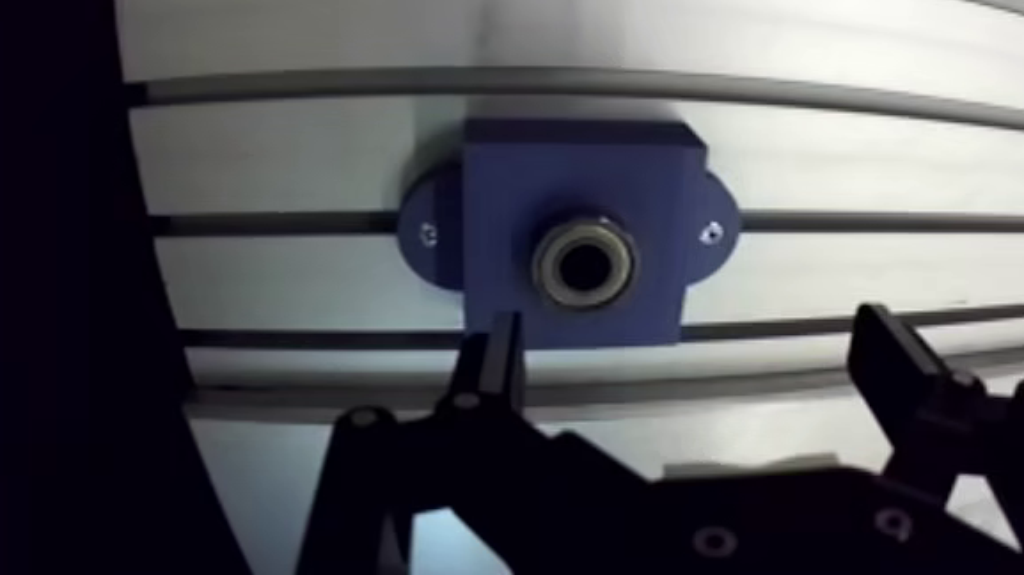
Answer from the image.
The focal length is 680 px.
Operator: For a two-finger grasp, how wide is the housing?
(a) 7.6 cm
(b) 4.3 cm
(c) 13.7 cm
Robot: a
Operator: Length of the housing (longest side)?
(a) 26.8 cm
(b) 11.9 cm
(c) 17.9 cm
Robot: b
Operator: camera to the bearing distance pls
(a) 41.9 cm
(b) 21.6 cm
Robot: b
